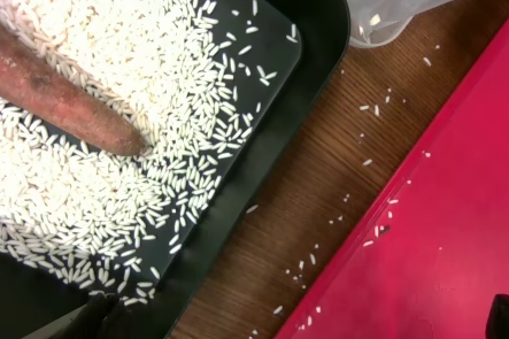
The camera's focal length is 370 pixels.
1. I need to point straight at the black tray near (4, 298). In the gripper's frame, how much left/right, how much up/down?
left 127 millimeters; down 39 millimeters
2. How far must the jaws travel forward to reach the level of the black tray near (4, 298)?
46 millimeters
